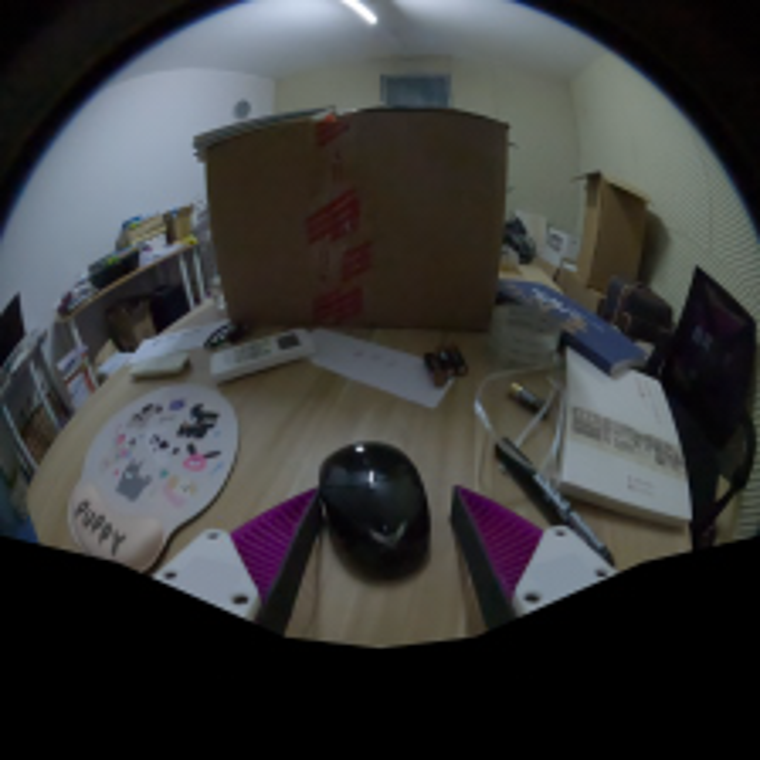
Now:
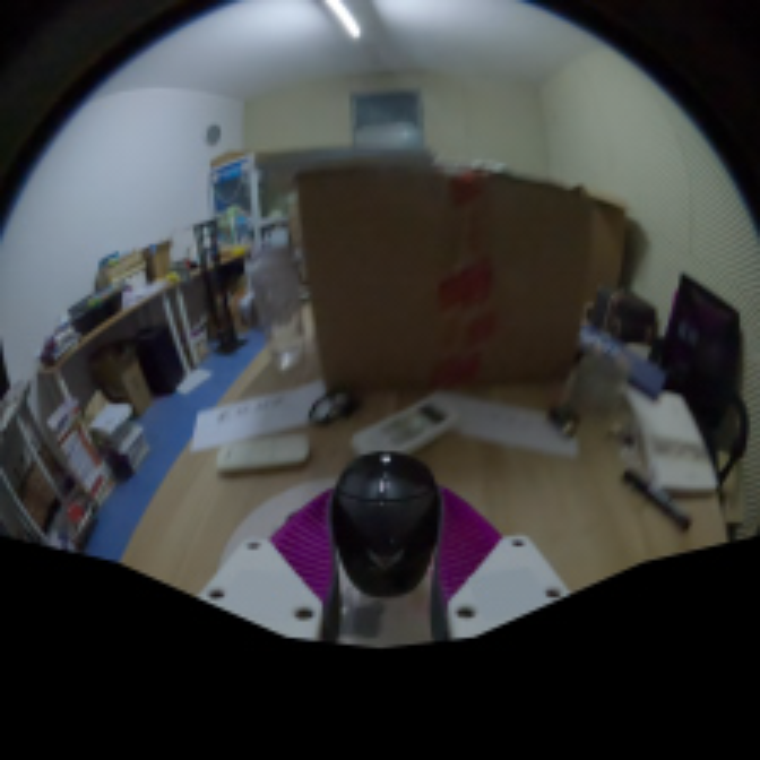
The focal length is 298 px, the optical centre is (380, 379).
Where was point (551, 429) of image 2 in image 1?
[423, 376]
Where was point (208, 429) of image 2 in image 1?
[145, 350]
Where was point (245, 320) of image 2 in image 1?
hidden
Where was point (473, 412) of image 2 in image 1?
[340, 347]
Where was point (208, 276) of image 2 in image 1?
hidden
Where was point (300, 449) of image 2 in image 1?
[178, 361]
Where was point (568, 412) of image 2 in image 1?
[449, 358]
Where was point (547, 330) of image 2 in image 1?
[443, 267]
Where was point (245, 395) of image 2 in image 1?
[181, 327]
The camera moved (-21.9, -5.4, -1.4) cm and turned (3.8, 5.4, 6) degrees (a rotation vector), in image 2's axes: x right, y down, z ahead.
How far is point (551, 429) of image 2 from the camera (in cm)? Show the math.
Match in image 1: (423, 376)
Lens distortion: too large to triangulate
Depth by eye ~ 35.2 cm
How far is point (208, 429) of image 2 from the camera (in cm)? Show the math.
Match in image 1: (145, 350)
Lens distortion: too large to triangulate
Depth by eye ~ 38.8 cm
